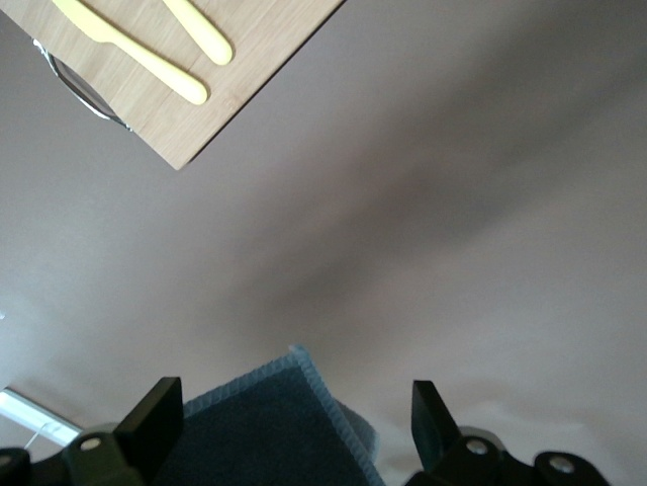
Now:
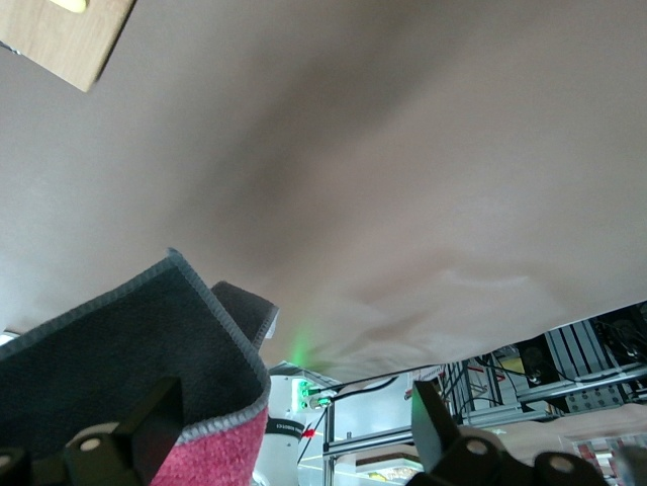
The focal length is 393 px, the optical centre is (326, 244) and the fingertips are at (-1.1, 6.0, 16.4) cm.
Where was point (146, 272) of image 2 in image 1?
[264, 367]
